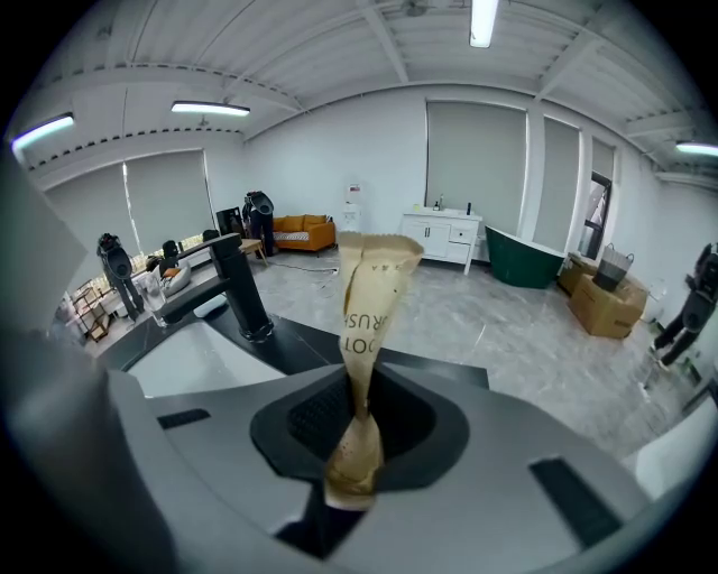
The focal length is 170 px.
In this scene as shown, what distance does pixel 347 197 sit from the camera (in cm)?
257.2

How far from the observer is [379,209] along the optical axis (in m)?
2.72

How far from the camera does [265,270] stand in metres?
2.50

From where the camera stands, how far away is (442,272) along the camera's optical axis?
2.20 metres

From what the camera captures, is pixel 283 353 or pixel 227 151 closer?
pixel 283 353

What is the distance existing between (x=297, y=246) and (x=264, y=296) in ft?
4.54

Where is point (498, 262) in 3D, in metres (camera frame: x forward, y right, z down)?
(1.929, 1.832, -0.275)

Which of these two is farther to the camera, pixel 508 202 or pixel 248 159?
pixel 248 159

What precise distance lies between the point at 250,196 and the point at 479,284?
3782mm

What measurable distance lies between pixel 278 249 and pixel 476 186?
151.81 inches

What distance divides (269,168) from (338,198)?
76.16 inches

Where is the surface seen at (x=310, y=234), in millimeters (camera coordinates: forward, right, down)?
(2711, -900, -814)

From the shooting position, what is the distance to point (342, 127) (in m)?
2.25

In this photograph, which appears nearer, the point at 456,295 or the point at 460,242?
the point at 456,295

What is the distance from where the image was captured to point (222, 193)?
3.00 meters

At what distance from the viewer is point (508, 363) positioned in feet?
2.99

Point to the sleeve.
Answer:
[376, 293]

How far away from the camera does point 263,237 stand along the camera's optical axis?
294.5 centimetres
